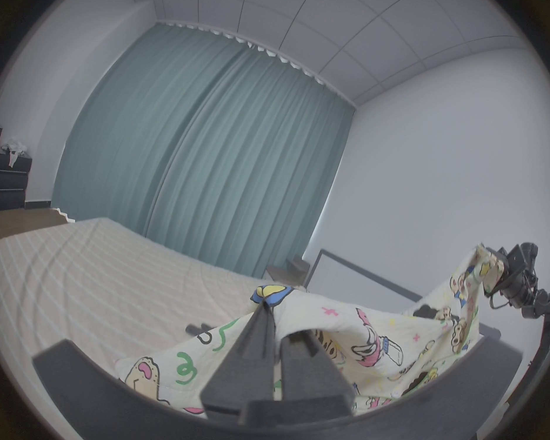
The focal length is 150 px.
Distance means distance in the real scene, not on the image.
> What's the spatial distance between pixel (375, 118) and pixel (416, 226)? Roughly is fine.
roughly 5 feet
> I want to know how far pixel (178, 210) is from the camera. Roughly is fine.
roughly 4 feet
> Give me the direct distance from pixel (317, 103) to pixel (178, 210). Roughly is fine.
roughly 7 feet
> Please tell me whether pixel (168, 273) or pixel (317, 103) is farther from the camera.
pixel (317, 103)
